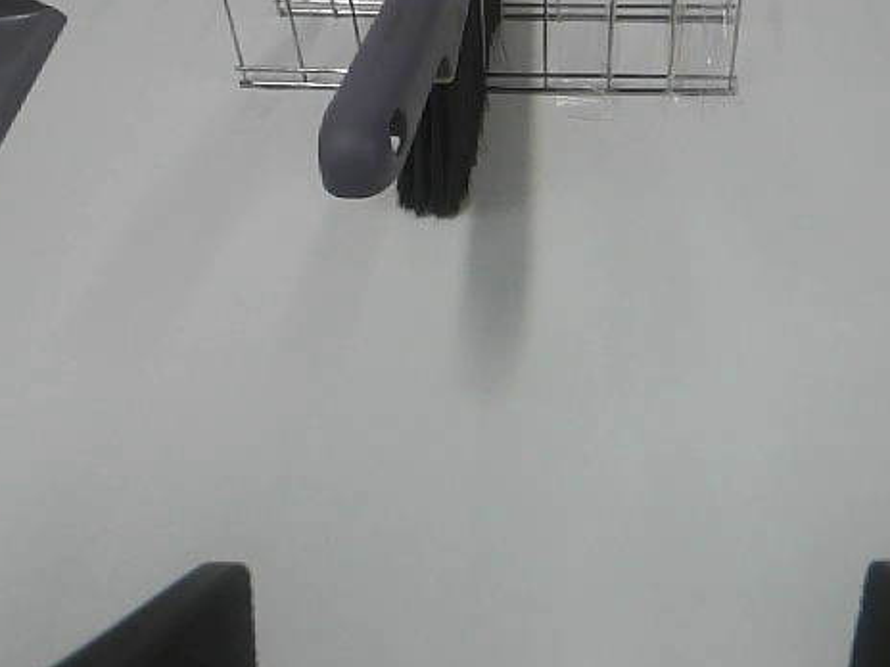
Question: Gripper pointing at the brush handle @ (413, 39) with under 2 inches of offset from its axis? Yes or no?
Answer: No.

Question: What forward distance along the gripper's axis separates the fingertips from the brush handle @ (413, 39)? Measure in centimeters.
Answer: 29.9 centimeters.

